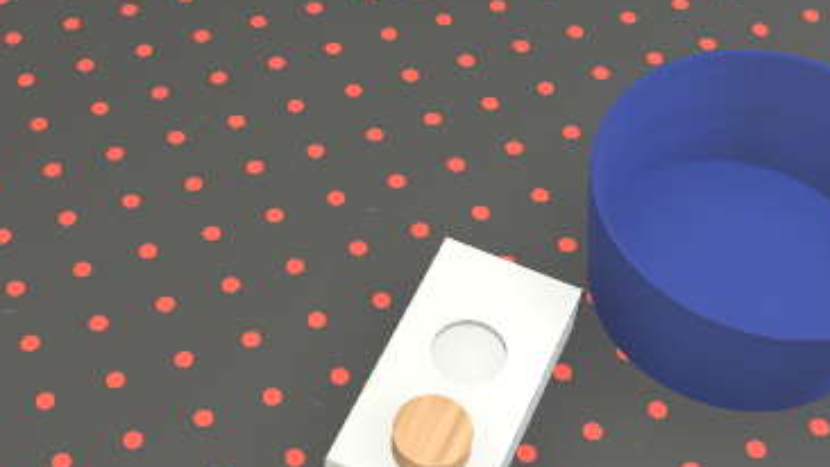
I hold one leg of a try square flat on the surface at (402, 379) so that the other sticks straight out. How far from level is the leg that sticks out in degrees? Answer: 90
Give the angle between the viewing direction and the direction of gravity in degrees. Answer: 36
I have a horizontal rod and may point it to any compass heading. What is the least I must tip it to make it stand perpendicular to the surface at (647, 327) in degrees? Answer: 7
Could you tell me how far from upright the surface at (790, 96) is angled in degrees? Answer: 7
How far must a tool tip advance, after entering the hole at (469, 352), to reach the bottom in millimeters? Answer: 4
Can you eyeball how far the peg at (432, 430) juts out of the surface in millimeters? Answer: 13
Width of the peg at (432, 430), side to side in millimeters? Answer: 29
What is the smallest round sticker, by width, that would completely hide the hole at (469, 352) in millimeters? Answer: 29
